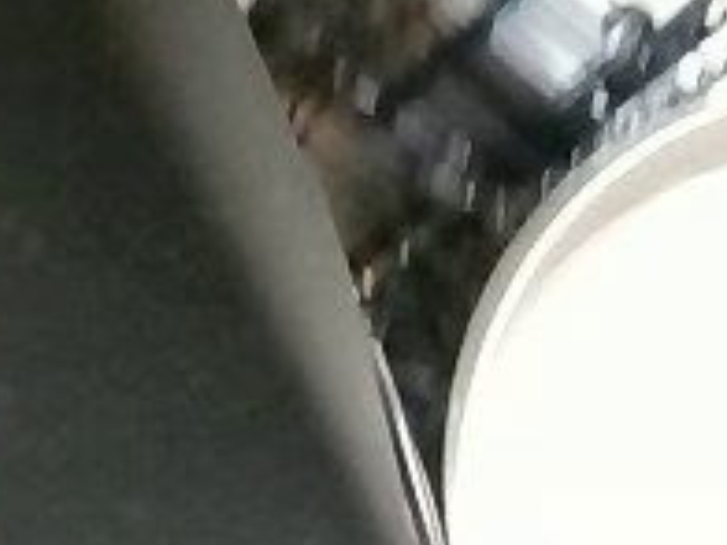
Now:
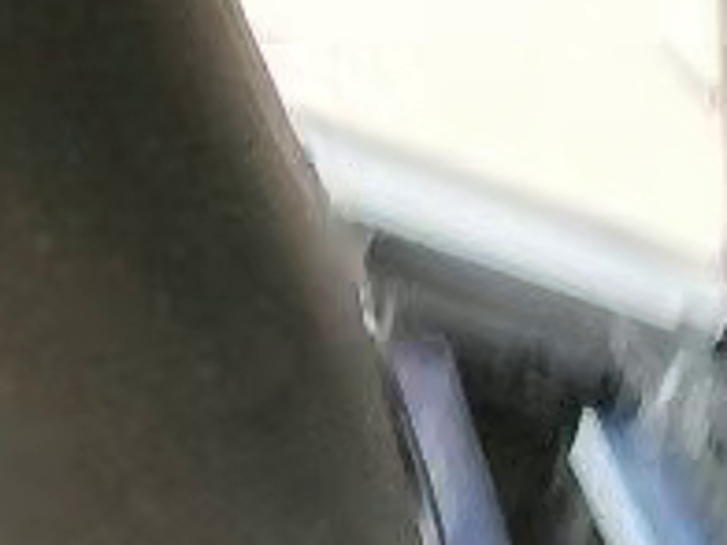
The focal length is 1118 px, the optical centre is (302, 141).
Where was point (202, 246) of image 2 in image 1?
on the gripper
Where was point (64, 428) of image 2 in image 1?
on the gripper
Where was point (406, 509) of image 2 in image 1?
on the gripper
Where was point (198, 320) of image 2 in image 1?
on the gripper
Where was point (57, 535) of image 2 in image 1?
on the gripper
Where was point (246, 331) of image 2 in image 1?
on the gripper
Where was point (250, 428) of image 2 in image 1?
on the gripper
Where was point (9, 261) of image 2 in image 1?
on the gripper
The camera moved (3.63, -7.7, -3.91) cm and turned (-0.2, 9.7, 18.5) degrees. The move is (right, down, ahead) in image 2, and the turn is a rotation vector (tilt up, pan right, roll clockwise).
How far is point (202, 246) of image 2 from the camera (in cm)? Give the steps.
In image 1: it moves with the camera, so can't triangulate
Estimated depth: about 6.5 cm
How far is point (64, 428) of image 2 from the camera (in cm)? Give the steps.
In image 1: it moves with the camera, so can't triangulate
Estimated depth: about 6.7 cm
